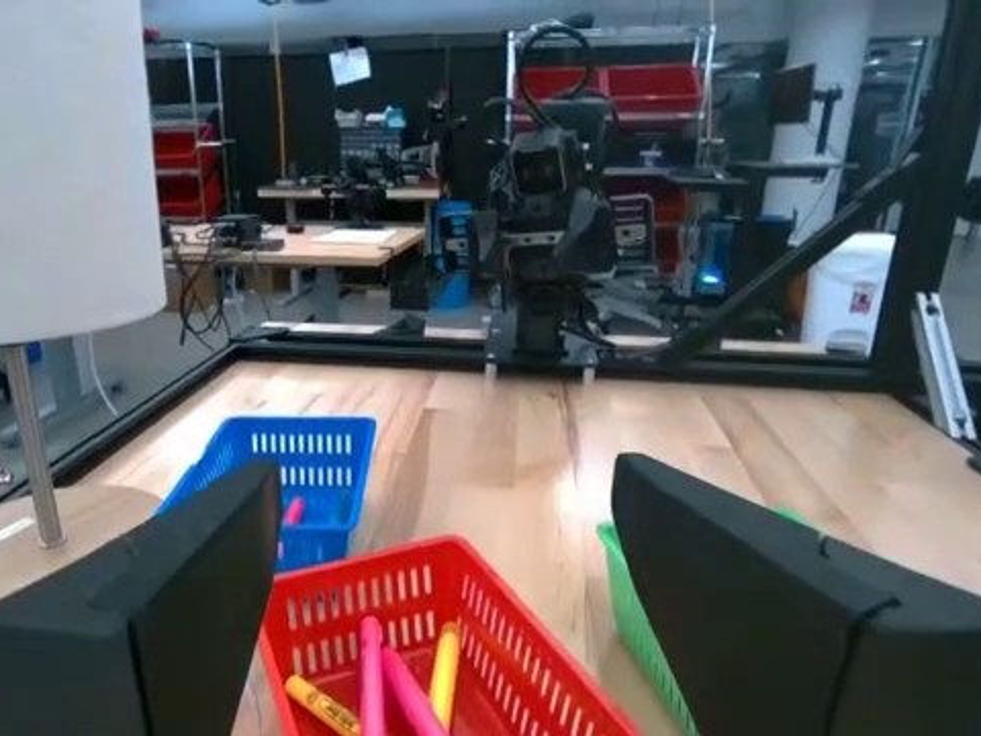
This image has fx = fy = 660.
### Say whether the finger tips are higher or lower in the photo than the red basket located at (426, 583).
higher

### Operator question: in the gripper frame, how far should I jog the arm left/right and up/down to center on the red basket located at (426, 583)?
6 millimetres to the right / 161 millimetres down

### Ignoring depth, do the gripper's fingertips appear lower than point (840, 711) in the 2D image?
no

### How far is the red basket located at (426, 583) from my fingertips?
245 millimetres

